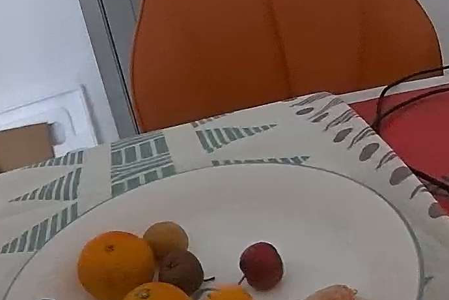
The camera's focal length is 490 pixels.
Query: Grasp planning: width of the red fruit at 261,262 in millimetres? Return JSON.
Result: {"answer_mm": 21}
Query: How far apart, point to point, are the white plate at 333,229 and the red fruit at 261,262 in millimetres? Return JSON.
Result: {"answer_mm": 44}
Query: From where this photo was taken, how far away is the white plate in millimetres? Return JSON.
Result: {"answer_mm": 252}
